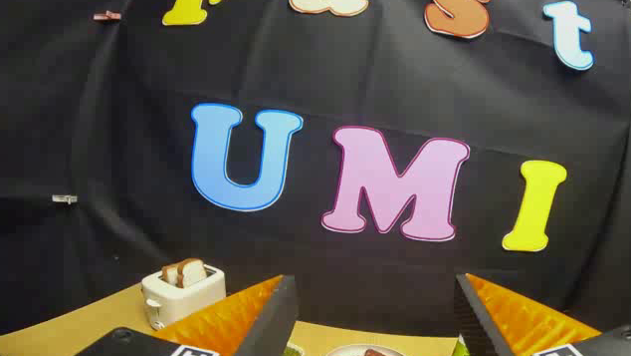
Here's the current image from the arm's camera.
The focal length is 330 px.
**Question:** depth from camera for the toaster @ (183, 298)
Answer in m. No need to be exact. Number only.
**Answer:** 0.64

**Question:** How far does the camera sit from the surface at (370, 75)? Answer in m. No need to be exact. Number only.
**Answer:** 0.77

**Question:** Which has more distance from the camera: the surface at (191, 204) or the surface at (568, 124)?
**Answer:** surface at (191, 204)

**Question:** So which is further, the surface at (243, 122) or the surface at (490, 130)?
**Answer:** surface at (243, 122)

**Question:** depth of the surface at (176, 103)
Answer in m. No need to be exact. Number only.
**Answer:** 0.88

